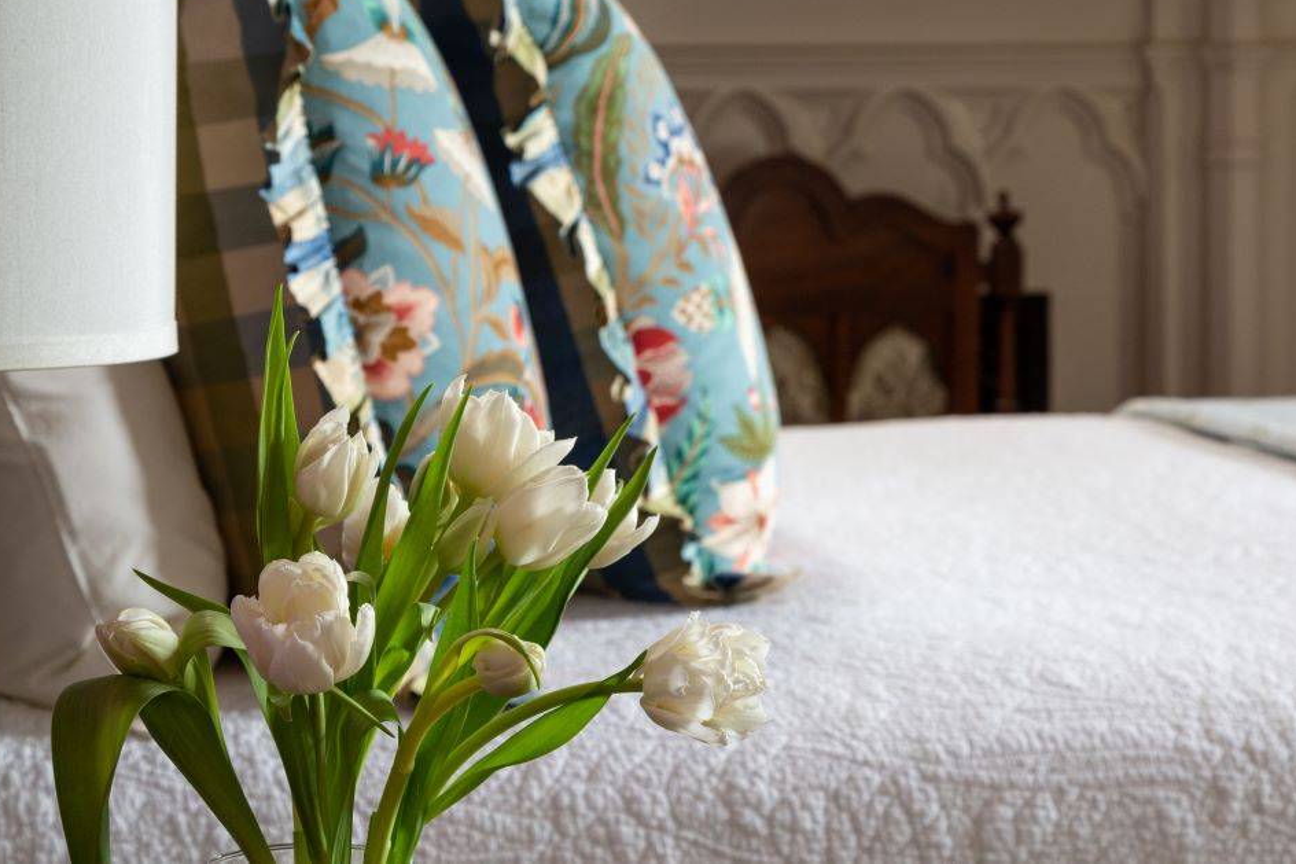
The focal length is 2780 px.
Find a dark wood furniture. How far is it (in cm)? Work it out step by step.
Location: (888, 283)
Opposite edges: (724, 199), (1046, 367)
Size in pixels = sqrt((1046 - 724)^2 + (367 - 199)^2) = 363 px
Actual size ≈ 47.6 cm
Distance from the camera = focal length * actual size / size in pixels = 2780 * 47.6 / 363 = 364.5 cm
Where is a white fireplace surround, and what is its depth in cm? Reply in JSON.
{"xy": [1070, 118], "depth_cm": 382.0}
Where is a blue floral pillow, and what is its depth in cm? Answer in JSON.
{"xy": [630, 228], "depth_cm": 213.4}
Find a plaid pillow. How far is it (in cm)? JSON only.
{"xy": [242, 177], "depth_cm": 198.7}
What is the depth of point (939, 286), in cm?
365.2
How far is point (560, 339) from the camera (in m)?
2.105
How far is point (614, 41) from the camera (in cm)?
216.3
